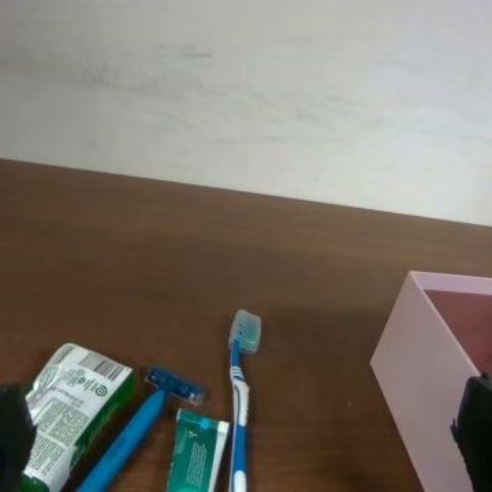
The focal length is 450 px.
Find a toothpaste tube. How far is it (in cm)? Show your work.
Location: (200, 442)
Edges: (175, 450), (221, 456)
Size in pixels = sqrt((221 - 175)^2 + (456 - 450)^2) = 46 px
Actual size ≈ 2.7 cm
Depth = focal length * actual size / size in pixels = 450 * 2.7 / 46 = 26.4 cm
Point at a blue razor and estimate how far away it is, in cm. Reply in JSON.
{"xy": [172, 384], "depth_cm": 30.0}
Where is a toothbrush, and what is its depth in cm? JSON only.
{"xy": [245, 330], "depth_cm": 35.6}
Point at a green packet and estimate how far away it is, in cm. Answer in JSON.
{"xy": [85, 383], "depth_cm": 26.2}
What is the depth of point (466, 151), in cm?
61.1
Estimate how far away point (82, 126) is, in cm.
58.2
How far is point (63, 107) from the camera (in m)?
0.569
